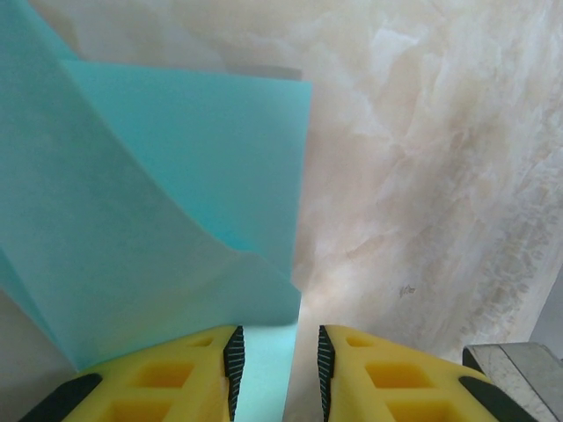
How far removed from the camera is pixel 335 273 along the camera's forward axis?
115 mm

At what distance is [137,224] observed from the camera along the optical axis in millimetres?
66

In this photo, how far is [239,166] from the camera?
0.249 feet

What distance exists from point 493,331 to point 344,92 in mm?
316

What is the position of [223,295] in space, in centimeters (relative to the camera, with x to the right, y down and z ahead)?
(-1.3, 2.0, 8.5)

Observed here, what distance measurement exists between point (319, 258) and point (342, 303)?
2.8cm

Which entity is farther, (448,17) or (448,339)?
(448,339)

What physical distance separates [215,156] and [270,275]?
3.7 cm

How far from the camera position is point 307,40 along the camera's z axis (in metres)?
0.077

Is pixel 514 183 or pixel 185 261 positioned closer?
pixel 185 261

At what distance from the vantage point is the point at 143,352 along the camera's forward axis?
0.073 meters

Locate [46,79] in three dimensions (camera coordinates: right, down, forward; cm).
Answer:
(-3.4, -2.0, 5.0)

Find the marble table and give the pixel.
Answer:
(422,176)

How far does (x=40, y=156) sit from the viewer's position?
0.173 ft

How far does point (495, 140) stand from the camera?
167 mm

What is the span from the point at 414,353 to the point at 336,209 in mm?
46

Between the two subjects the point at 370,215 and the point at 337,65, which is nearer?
the point at 337,65

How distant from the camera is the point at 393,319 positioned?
15.8 cm
